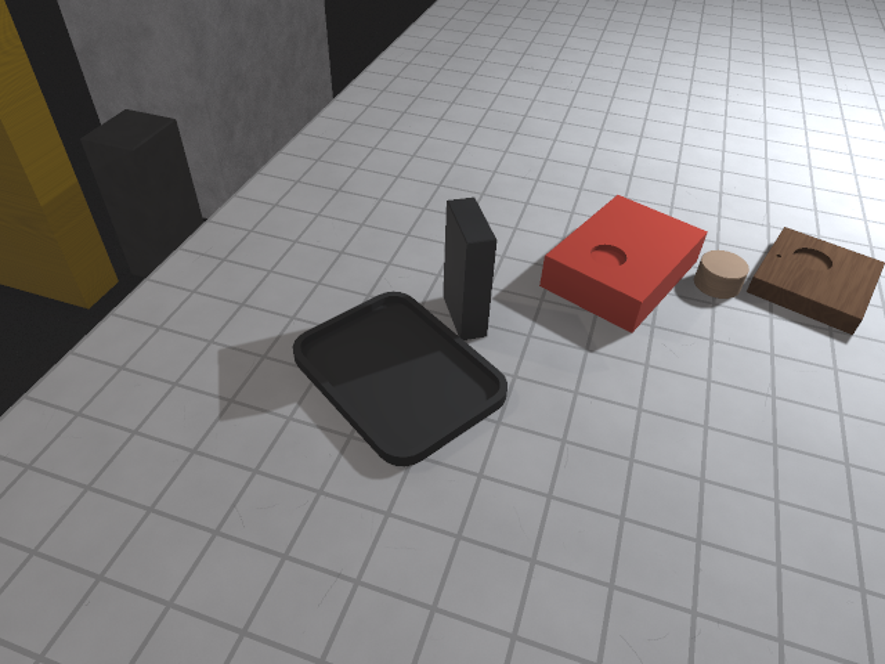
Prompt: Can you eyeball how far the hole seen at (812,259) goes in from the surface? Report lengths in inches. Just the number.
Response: 0.2

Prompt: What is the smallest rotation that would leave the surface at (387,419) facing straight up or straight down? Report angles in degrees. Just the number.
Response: 0

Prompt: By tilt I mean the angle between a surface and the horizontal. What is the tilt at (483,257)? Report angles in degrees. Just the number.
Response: 90

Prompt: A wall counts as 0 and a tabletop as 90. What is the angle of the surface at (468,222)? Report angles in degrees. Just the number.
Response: 89

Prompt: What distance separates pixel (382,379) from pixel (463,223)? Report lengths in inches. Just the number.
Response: 4.9

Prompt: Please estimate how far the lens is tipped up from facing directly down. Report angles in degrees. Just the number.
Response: 46

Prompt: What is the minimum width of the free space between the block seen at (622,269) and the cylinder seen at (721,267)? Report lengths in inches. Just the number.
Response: 0.3

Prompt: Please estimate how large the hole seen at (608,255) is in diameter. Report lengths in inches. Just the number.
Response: 1.2

